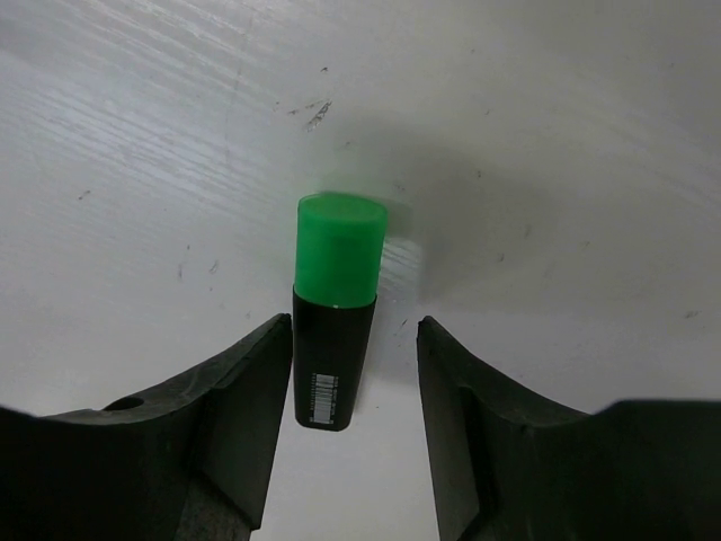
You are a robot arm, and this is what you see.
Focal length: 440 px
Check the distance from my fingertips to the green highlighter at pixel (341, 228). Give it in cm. 3.9 cm away.
